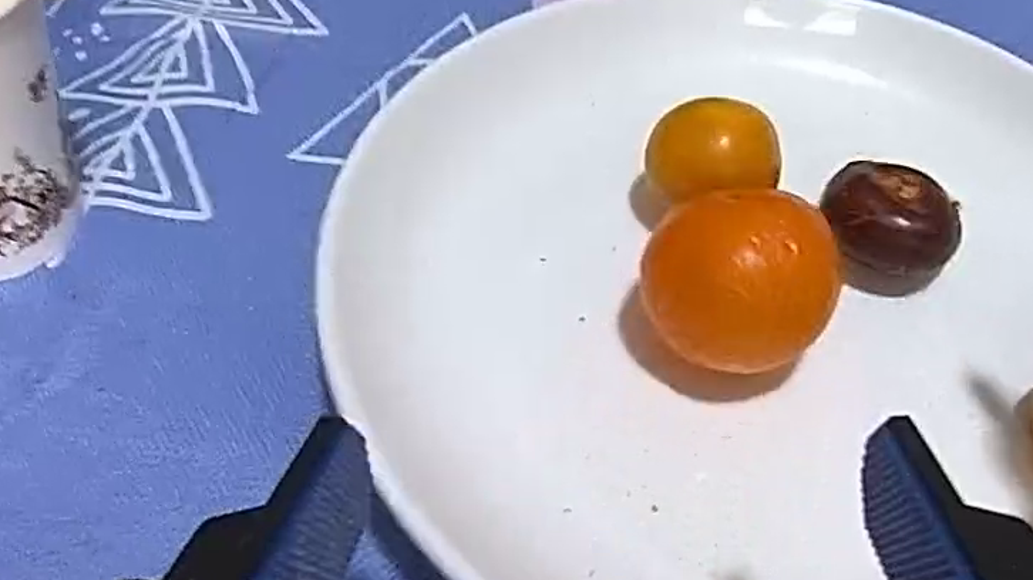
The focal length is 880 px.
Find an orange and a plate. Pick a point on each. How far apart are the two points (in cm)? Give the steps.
Orange: at (740, 273), depth ≈ 18.5 cm
Plate: at (662, 523), depth ≈ 18.2 cm
Gap in the image plane ≈ 5.7 cm
Depth gap = 18.5 − 18.2 = 0.3 cm
Distance = √(gap in the image plane² + depth gap²) = √(5.7² + 0.3²) = 5.7 cm
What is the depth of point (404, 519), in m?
0.147
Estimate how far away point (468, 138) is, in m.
0.249
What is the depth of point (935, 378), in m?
0.217
